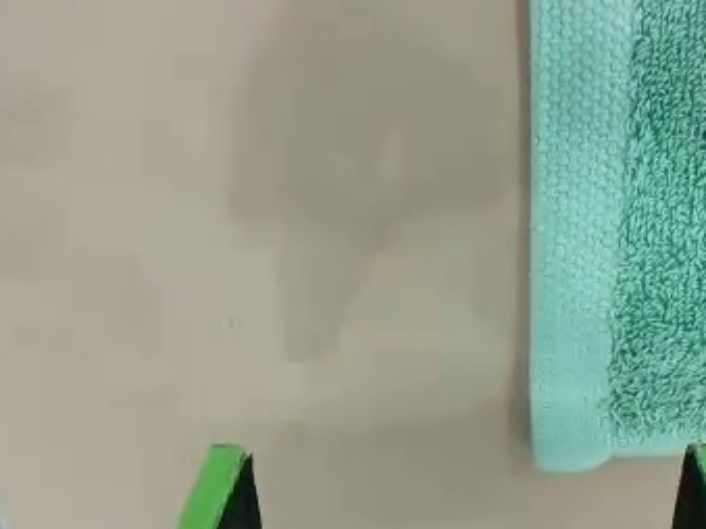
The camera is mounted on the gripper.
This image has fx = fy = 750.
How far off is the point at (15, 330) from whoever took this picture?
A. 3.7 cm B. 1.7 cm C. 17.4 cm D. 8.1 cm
C. 17.4 cm
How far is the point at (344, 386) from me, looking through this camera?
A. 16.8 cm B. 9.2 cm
A. 16.8 cm
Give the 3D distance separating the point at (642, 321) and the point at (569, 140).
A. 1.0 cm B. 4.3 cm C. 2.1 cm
B. 4.3 cm
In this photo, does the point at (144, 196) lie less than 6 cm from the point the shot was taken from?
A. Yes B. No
B. No
